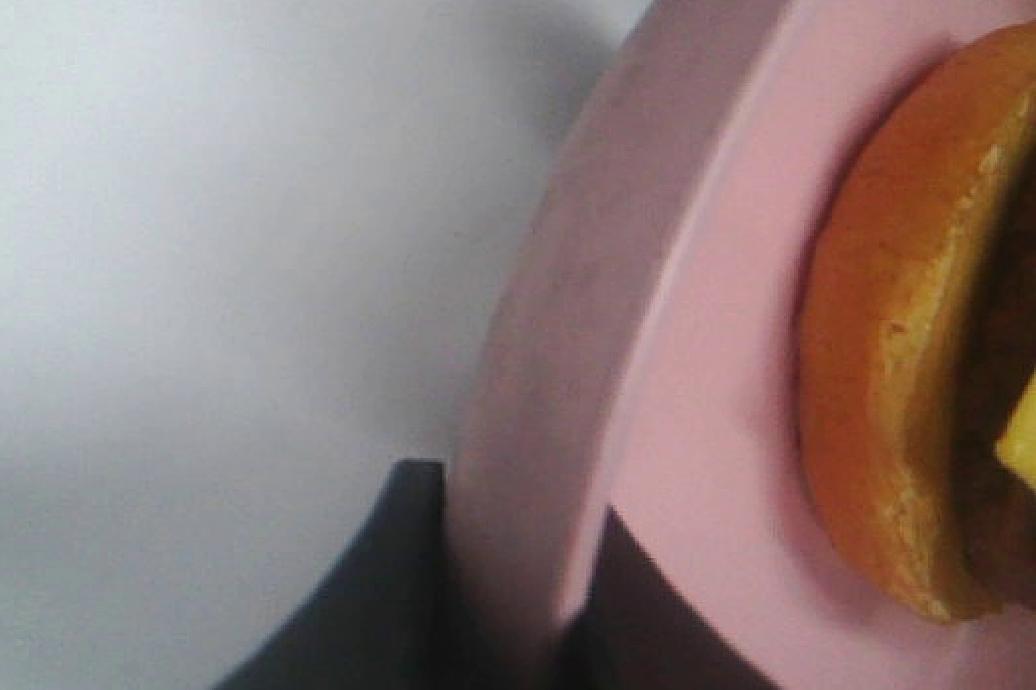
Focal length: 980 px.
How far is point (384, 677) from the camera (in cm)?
7.2
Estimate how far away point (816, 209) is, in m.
0.16
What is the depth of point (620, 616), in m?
0.08
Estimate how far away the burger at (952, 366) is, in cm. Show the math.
True size ~ 8.9 cm
Edge pixels: (944, 622), (964, 48)
Size in pixels = sqrt((964 - 944)**2 + (622 - 48)**2) = 574 px
Depth = focal length * true size / size in pixels = 980 * 8.9 / 574 = 15.2 cm
